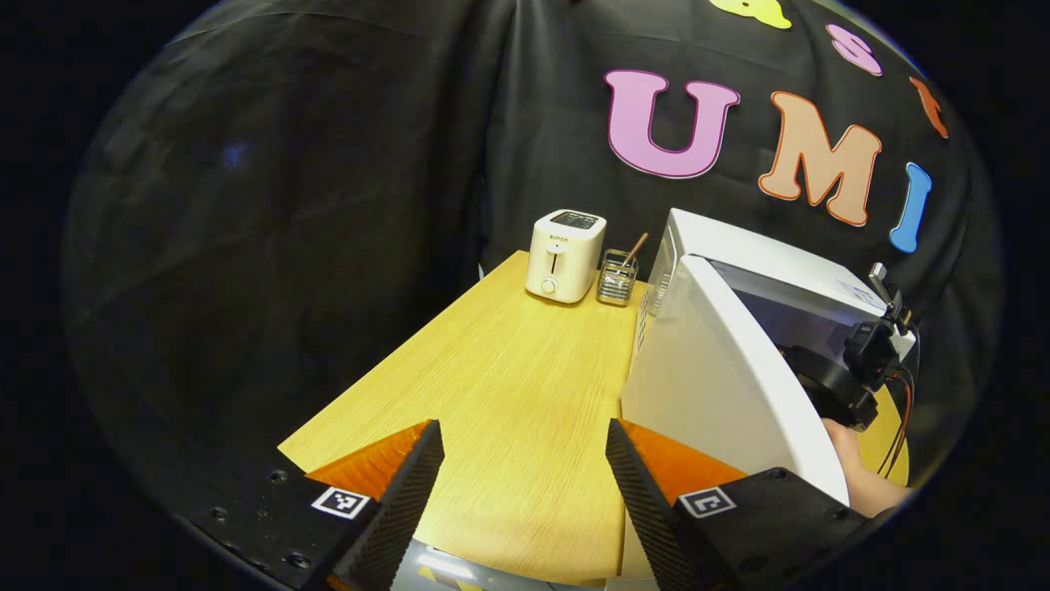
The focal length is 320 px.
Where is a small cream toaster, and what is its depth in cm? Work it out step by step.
Pixel: (565, 257)
Opposite edges: (529, 249), (597, 263)
Apparent span = √((597 - 529)² + (263 - 249)²) = 69 px
Real span ≈ 13.6 cm
Distance = focal length × real span / apparent span = 320 × 13.6 / 69 = 63.1 cm
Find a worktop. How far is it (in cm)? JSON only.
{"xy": [507, 401], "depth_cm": 39.3}
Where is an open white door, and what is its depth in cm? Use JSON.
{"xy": [722, 391], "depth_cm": 17.5}
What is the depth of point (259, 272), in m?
0.336
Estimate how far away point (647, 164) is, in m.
0.690
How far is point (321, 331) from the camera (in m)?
0.477
